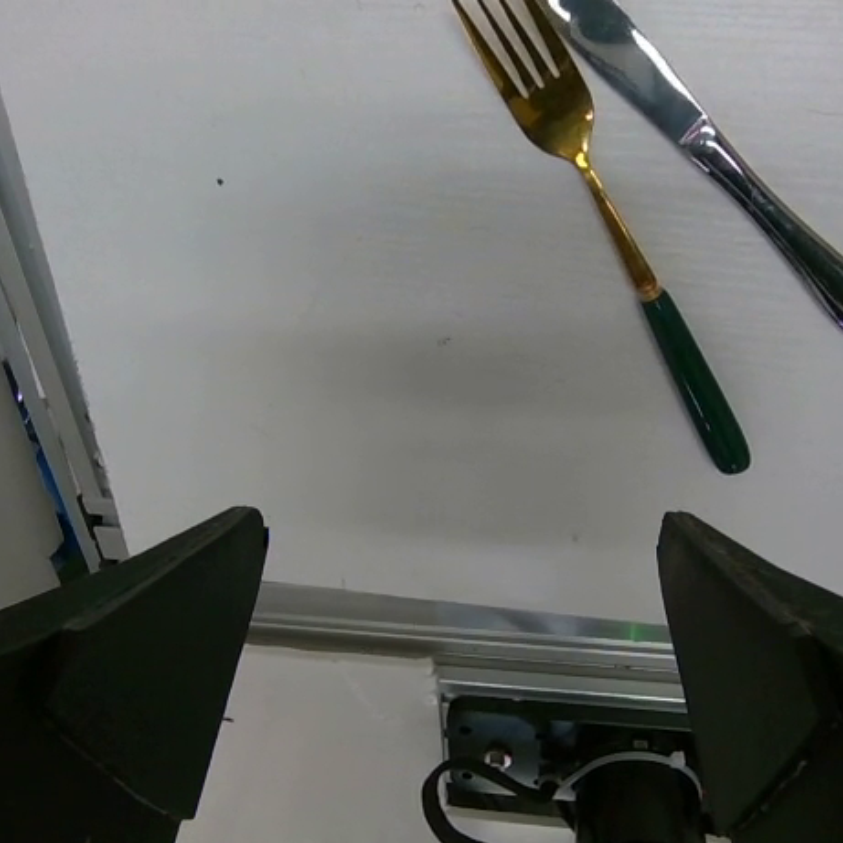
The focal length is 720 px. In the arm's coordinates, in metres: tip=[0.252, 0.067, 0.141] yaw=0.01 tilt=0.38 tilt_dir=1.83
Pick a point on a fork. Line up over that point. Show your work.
Fork: at (553, 108)
Where the gripper would land: (507, 314)
Error right in the image ~ 0.014 m
Error up in the image ~ 0.069 m
Image right, in the arm's axes = (cos(yaw), sin(yaw)) = (cos(0.01), sin(0.01)) = (1.000, 0.010)
Image up, in the arm's axes = (-sin(yaw), cos(yaw)) = (-0.010, 1.000)
Move = error right * image right + error up * image up = 0.014 * (1.000, 0.010) + 0.069 * (-0.010, 1.000) = (0.013, 0.069) m
Goal = tip + move = (0.252, 0.067) + (0.013, 0.069) = (0.265, 0.136) m
Length of the move = sqrt(0.013**2 + 0.069**2) = 0.070 m
Lined up already (within 0.02 m)? 0.070 >= 0.02, so no
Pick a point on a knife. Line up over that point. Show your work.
Knife: at (600, 32)
Where the gripper would land: (507, 314)
Error right in the image ~ 0.028 m
Error up in the image ~ 0.091 m
Image right, in the arm's axes = (cos(yaw), sin(yaw)) = (cos(0.01), sin(0.01)) = (1.000, 0.010)
Image up, in the arm's axes = (-sin(yaw), cos(yaw)) = (-0.010, 1.000)
Move = error right * image right + error up * image up = 0.028 * (1.000, 0.010) + 0.091 * (-0.010, 1.000) = (0.027, 0.091) m
Goal = tip + move = (0.252, 0.067) + (0.027, 0.091) = (0.279, 0.158) m
Length of the move = sqrt(0.027**2 + 0.091**2) = 0.095 m
Lined up already (within 0.02 m)? 0.095 >= 0.02, so no
